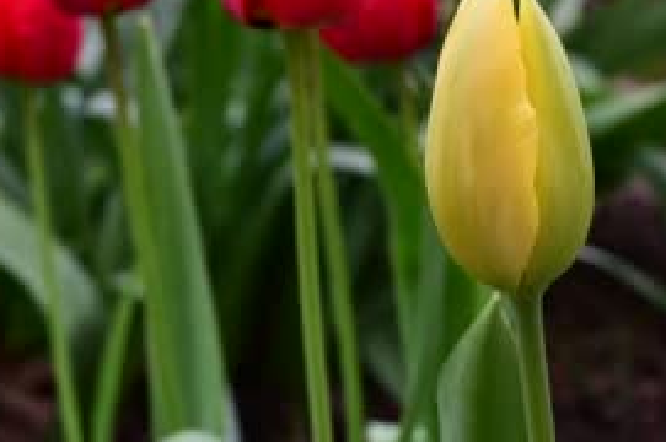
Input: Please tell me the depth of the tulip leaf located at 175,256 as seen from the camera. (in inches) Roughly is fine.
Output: 37 inches
